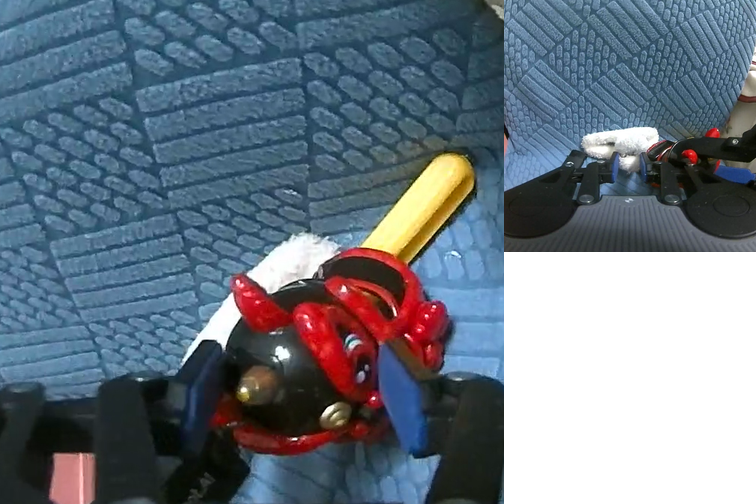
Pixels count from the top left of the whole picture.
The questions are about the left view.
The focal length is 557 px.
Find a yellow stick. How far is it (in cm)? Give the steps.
Pixel: (428, 204)
Endpoints: (403, 193), (443, 226)
Apparent size = √((443 − 403)² + (226 − 193)²) = 52 px
True size ≈ 2.1 cm
Depth = focal length × true size ÷ apparent size = 557 × 2.1 ÷ 52 = 22.5 cm
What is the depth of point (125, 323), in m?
0.268
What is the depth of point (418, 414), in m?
0.099
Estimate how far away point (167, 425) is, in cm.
9.7
